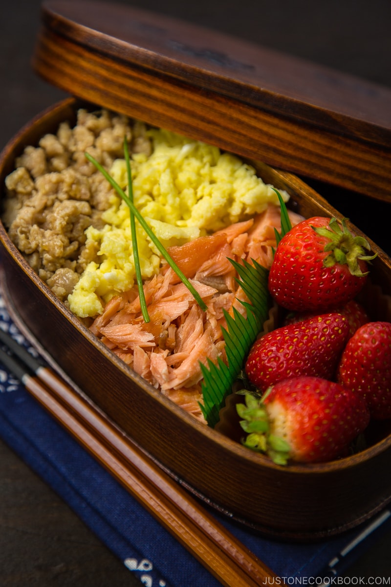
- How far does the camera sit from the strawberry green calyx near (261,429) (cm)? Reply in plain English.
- From the viewpoint of this photo, the strawberry green calyx near (261,429) is 26.1 centimeters away.
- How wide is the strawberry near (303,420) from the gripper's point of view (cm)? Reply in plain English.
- The real-world width of the strawberry near (303,420) is close to 2.8 centimeters.
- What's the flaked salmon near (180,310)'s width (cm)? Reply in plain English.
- Side to side, the width of the flaked salmon near (180,310) is about 3.7 centimeters.
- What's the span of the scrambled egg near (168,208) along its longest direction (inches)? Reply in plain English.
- From one end to the other, the scrambled egg near (168,208) is roughly 3.6 inches.
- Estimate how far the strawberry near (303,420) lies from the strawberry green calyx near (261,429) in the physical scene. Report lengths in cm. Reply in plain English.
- A straight line from the strawberry green calyx near (261,429) to the strawberry near (303,420) would be 1.4 centimeters long.
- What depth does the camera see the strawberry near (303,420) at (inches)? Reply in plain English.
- Measured from the camera, the strawberry near (303,420) is 10.2 inches away.
